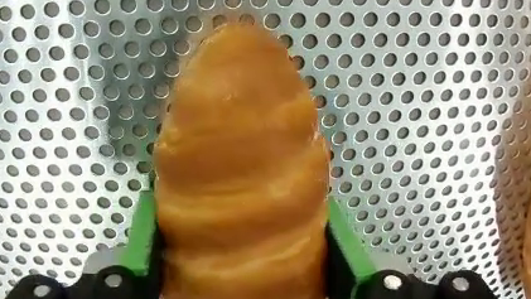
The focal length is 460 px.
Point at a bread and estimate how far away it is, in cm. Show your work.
Pixel: (241, 155)
Edge pixels: (157, 199), (326, 198)
Span in the image = √((326 − 157)² + (199 − 198)²) = 169 px
True span ≈ 4.5 cm
Distance from the camera = focal length × true span ÷ span in the image = 460 × 4.5 ÷ 169 = 12.2 cm
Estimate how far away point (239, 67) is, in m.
0.11
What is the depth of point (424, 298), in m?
0.09
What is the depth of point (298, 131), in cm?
11.6
